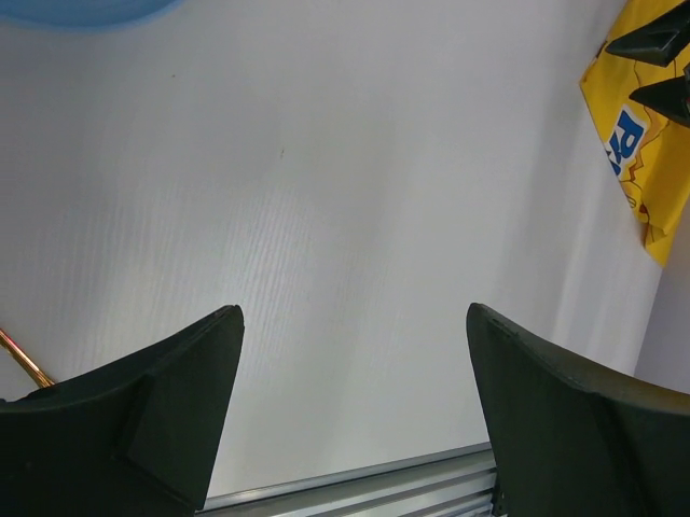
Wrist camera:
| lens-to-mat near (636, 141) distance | 23.5 inches |
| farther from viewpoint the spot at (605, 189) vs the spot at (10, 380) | The spot at (605, 189) |
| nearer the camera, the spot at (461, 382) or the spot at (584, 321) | The spot at (461, 382) |
